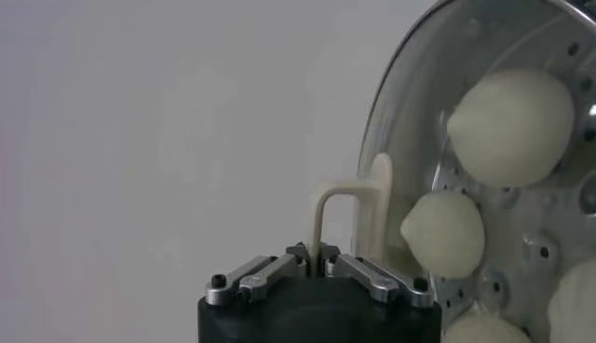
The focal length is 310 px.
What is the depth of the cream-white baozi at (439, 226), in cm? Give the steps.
Actual span: about 6.3 cm
Edge pixels: (414, 207), (481, 259)
Apparent span = sqrt((481 - 414)^2 + (259 - 207)^2) = 85 px
Depth = focal length * actual span / apparent span = 310 * 6.3 / 85 = 23.0 cm
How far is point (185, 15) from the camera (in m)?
0.416
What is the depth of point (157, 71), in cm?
42.2
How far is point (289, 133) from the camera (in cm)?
45.0
